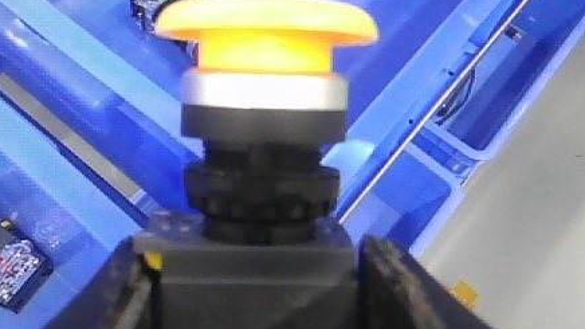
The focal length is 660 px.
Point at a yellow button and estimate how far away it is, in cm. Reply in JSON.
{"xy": [251, 34], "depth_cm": 9.7}
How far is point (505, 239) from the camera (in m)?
1.251
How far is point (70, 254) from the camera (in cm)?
33.4
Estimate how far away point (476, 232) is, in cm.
125.9
